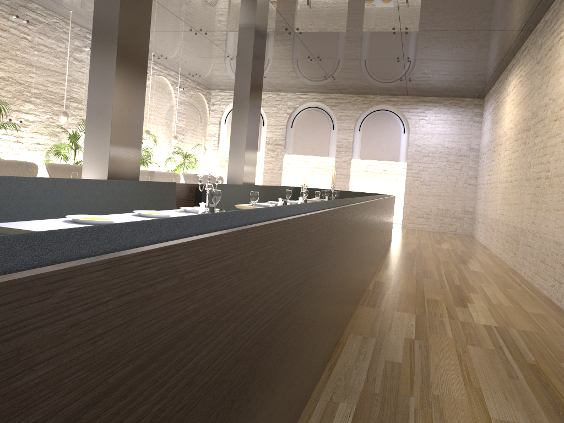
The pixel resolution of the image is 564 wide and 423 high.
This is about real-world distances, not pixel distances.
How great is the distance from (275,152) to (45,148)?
7606 millimetres

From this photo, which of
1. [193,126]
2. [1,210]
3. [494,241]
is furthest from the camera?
[193,126]

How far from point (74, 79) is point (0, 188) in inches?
279

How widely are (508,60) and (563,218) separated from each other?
17.5 feet

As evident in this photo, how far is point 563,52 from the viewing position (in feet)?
19.8

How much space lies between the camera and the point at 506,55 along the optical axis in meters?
9.42

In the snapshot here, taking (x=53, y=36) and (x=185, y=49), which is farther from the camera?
(x=185, y=49)

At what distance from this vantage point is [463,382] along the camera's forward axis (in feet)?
9.61

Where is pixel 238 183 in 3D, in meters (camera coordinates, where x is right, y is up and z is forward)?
(-0.80, 0.15, 8.98)

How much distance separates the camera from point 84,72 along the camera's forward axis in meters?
9.84

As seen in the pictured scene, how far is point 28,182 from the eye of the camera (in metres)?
3.45

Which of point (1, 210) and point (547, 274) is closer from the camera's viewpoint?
point (1, 210)

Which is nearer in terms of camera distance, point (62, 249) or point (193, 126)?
point (62, 249)

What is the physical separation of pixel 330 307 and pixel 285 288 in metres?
1.21

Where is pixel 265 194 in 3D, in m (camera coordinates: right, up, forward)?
(-0.30, -0.07, 8.81)

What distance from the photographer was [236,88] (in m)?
8.99

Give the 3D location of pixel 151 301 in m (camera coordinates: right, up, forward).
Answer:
(-0.24, -0.20, 0.89)

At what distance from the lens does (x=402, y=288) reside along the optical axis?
5.55 meters

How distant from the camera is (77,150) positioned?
889 centimetres

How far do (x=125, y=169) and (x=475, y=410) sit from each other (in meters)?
4.14

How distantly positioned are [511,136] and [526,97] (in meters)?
1.17

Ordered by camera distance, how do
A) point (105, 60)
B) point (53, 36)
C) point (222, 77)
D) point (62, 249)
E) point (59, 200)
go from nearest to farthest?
point (62, 249) → point (59, 200) → point (105, 60) → point (53, 36) → point (222, 77)

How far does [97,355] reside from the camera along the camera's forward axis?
2.45 feet
